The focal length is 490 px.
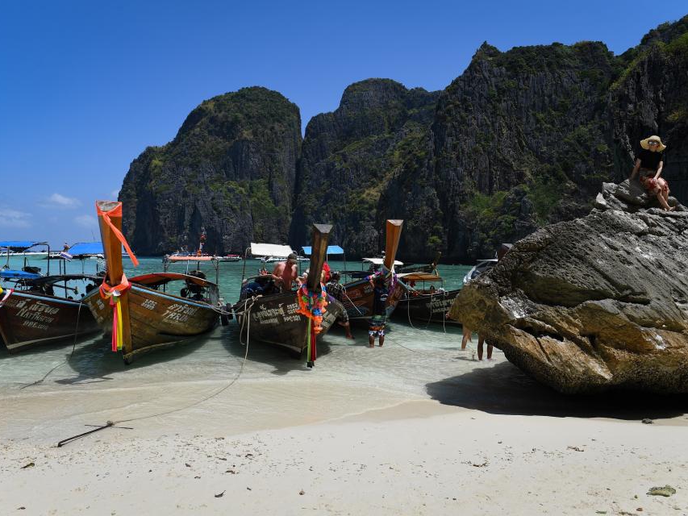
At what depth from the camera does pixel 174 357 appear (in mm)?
11007

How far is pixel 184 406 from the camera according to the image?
288 inches

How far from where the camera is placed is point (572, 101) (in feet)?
252

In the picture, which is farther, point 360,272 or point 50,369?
point 360,272

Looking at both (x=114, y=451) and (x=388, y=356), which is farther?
(x=388, y=356)

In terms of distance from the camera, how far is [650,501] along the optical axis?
11.9ft

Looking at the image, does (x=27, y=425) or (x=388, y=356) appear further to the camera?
(x=388, y=356)

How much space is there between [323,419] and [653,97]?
52.4 m

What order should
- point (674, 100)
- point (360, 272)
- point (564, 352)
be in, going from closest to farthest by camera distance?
point (564, 352), point (360, 272), point (674, 100)

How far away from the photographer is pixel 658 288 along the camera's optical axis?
6.35 metres

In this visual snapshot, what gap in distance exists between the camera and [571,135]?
233ft

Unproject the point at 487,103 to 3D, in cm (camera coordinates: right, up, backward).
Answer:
(2281, 2453, -7724)

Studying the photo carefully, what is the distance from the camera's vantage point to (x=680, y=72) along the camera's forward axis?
44352mm

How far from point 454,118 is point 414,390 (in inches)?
2901

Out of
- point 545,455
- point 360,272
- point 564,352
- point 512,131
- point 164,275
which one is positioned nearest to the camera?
point 545,455

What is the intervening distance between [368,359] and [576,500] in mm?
7558

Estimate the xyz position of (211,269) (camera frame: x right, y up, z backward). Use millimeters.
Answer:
(-16920, -1497, -62180)

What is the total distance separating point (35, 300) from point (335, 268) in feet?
147

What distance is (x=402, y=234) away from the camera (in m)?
75.2

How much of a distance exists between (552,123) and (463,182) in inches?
708

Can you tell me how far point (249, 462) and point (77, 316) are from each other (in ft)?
31.9

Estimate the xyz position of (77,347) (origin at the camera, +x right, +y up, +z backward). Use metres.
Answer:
(-6.66, -2.25, -12.15)

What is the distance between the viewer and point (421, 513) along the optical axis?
3.59m
